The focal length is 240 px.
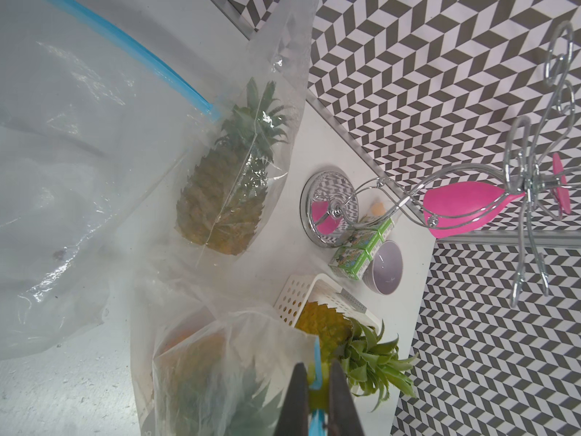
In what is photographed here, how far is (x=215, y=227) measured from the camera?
301mm

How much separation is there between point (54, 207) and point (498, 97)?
1.968 feet

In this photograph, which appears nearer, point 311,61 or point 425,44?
point 425,44

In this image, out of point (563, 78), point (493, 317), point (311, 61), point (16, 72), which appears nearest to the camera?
point (16, 72)

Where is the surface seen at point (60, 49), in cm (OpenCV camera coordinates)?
(-25.4, -17.3, 28.7)

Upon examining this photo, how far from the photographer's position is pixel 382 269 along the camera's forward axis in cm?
55.9

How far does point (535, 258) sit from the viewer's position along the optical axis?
589mm

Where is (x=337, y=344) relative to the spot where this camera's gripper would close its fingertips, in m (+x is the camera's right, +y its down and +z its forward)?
(0.061, 0.110, 0.235)

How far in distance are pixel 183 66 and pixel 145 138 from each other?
4.60 inches

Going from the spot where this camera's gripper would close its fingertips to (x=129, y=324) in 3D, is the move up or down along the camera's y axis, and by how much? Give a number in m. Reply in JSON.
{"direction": "down", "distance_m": 0.074}

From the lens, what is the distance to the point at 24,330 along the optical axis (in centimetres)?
26.2

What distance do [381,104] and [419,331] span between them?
667mm

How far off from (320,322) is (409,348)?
1.878 ft

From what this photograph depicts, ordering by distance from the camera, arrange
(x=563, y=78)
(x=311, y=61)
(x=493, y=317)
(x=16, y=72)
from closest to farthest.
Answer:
(x=16, y=72) < (x=563, y=78) < (x=311, y=61) < (x=493, y=317)

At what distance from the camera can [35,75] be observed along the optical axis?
0.28 meters

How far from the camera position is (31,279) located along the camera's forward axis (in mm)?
266

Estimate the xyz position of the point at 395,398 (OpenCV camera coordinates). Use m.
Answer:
(0.309, 0.496, 0.683)

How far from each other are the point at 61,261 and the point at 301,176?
0.37m

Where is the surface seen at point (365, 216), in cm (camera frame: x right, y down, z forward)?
(17.7, -0.2, 56.6)

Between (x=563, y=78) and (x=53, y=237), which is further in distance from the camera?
(x=563, y=78)

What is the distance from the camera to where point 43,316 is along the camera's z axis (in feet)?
0.89

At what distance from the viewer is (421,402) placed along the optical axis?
0.69 m

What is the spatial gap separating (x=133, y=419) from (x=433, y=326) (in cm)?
77.7

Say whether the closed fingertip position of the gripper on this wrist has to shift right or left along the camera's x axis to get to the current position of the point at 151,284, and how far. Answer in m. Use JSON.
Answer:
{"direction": "left", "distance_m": 0.187}

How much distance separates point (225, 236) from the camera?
0.31m

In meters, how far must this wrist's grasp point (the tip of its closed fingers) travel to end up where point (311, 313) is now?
0.29
